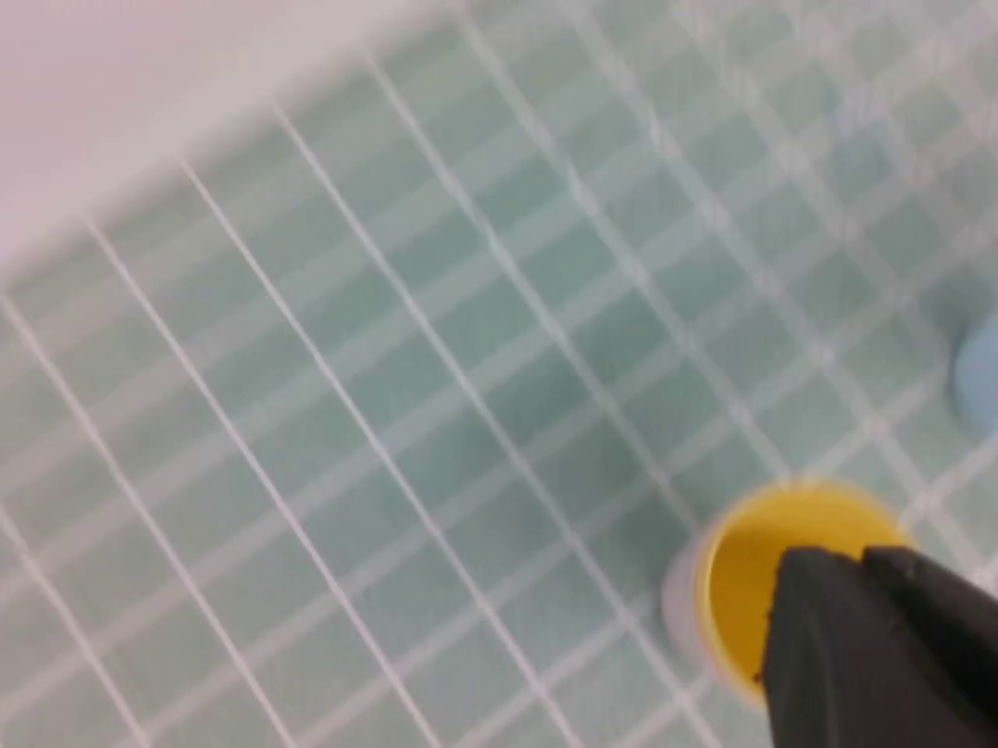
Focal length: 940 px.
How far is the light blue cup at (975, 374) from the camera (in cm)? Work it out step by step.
Real size ≈ 4.5 cm
Opposite edges: (975, 331), (975, 426)
Size in the image = 426 − 331 = 95 px
Distance from the camera = focal length × real size / size in the image = 940 × 4.5 / 95 = 44.5 cm
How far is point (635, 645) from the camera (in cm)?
40.9
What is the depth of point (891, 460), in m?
0.426
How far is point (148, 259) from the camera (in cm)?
45.9
